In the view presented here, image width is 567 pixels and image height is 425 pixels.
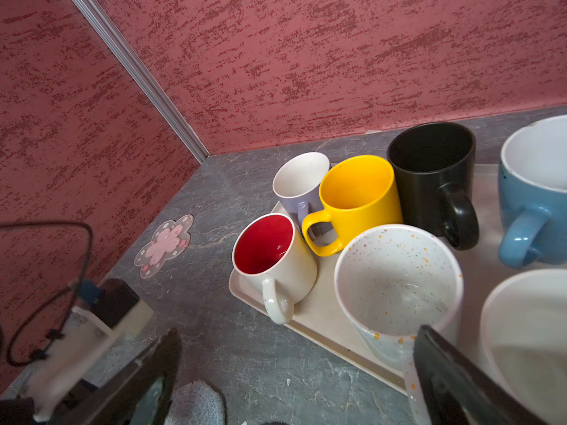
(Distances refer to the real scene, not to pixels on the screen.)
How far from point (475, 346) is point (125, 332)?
30.5 cm

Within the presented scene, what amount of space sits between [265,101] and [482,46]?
408mm

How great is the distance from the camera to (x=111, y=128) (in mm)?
633

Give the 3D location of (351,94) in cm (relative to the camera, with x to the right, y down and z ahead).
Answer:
(13.5, -22.0, 46.2)

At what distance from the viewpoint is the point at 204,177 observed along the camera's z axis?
0.695 m

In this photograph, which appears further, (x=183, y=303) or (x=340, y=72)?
(x=340, y=72)

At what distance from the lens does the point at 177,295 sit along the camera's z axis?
42.5cm

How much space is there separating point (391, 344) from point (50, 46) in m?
0.812

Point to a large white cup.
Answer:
(561, 342)

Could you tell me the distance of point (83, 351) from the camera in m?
0.200

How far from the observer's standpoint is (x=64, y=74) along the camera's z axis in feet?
1.830

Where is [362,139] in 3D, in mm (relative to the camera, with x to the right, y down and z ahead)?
(160, -137, 469)

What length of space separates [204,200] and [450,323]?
55.9 centimetres

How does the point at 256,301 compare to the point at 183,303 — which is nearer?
the point at 256,301

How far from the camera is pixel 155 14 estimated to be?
1.734 ft

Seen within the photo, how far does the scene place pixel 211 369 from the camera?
30.8 cm

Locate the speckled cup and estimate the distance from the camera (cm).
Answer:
(396,280), 25.2 cm

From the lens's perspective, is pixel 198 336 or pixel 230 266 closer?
pixel 198 336

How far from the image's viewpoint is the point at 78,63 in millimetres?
576
